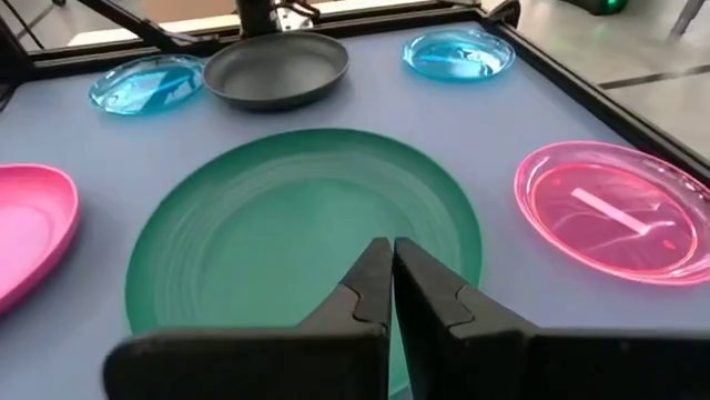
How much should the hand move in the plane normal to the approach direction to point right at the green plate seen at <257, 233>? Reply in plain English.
In the gripper frame, pointing the fingers straight at the green plate seen at <257, 233> calls for a shift of 3.6 in to the left and 2.9 in down.
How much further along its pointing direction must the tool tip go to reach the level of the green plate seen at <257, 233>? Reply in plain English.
The green plate seen at <257, 233> is 6.8 in ahead.
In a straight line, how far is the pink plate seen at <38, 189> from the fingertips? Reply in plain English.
The gap is 15.7 in.
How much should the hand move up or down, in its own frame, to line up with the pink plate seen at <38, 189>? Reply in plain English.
The up/down offset of the pink plate seen at <38, 189> from the tool axis, in the gripper's frame, is 2.2 in down.
